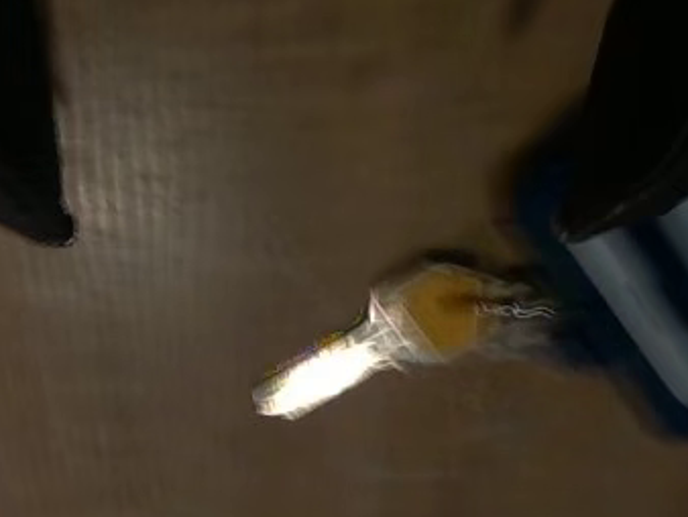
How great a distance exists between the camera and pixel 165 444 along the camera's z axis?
175mm

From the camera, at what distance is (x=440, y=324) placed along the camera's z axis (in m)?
0.170

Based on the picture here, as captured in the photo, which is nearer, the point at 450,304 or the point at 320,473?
the point at 450,304

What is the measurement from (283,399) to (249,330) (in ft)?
0.073

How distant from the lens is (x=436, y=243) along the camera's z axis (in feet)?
0.531

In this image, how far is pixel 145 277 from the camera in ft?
0.488

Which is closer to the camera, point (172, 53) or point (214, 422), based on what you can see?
point (172, 53)

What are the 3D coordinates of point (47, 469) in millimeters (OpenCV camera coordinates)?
(-66, 47, 170)

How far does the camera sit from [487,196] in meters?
0.159

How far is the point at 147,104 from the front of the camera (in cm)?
13.0

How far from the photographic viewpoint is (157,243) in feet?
0.477

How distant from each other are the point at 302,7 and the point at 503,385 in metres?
0.103

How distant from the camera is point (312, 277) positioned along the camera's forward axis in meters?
0.159

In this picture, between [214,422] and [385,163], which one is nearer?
[385,163]

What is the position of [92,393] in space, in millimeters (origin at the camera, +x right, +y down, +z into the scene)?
(-52, 28, 161)

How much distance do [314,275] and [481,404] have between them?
0.059 m

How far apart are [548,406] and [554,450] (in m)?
0.019

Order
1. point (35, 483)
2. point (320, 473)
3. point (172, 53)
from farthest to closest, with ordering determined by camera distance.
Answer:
1. point (320, 473)
2. point (35, 483)
3. point (172, 53)

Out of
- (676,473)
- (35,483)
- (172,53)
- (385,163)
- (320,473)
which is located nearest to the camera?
(172,53)

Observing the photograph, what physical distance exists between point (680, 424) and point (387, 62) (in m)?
0.118

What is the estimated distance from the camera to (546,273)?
169 mm

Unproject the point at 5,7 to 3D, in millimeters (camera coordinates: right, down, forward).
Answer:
(-32, -24, 75)
